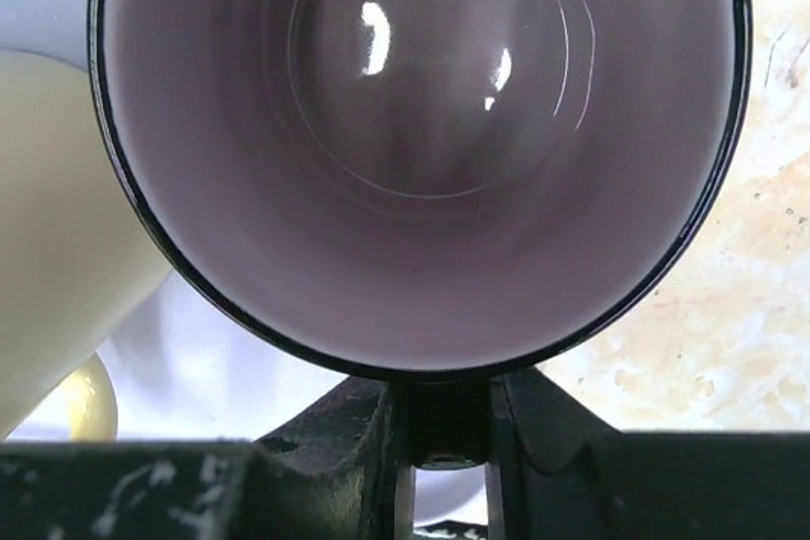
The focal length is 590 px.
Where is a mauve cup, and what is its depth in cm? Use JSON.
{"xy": [422, 127], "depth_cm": 16.3}
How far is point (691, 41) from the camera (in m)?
0.090
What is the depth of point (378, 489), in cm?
6.2
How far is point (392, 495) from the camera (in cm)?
7.5
